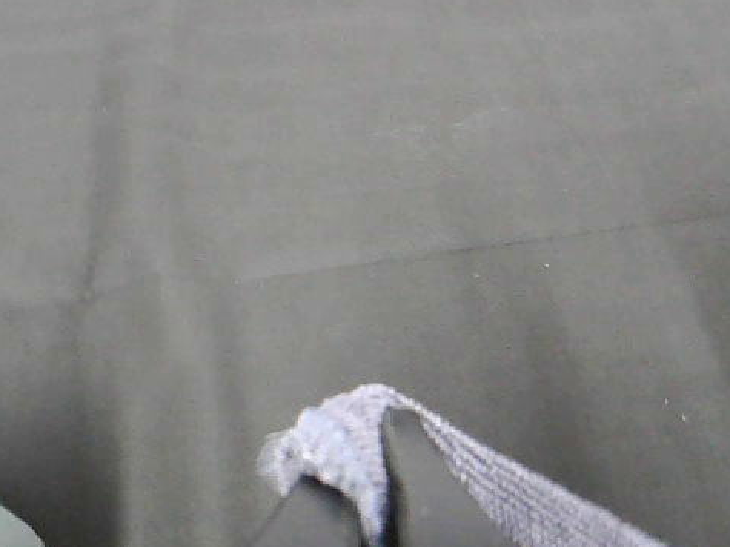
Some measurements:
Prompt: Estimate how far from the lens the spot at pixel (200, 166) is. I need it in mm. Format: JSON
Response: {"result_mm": 607}

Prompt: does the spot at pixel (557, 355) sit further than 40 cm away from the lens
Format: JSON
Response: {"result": true}

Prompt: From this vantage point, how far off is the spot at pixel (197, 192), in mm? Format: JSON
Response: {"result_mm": 594}

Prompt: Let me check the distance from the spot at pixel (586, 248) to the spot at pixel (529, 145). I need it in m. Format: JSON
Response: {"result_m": 0.10}

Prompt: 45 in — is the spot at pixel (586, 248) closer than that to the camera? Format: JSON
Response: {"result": true}

